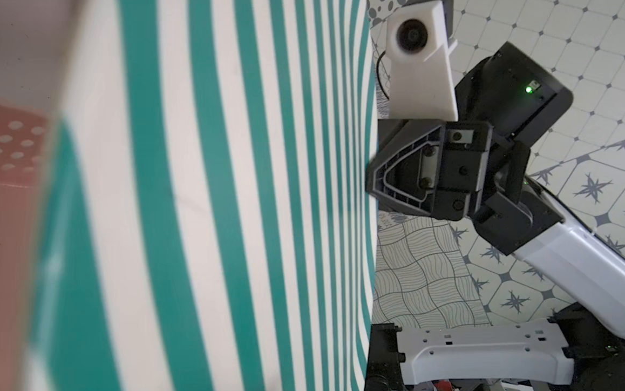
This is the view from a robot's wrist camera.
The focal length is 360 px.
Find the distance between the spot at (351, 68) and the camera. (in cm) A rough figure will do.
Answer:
roughly 18 centimeters
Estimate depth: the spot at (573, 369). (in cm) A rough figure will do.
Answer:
roughly 47 centimeters
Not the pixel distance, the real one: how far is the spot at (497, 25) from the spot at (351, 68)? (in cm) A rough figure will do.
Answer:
roughly 62 centimeters
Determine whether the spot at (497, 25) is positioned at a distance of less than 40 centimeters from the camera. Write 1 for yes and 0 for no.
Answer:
0
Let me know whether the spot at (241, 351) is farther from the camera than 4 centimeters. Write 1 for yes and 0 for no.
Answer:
1
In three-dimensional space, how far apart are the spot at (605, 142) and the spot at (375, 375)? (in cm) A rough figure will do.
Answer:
roughly 54 centimeters
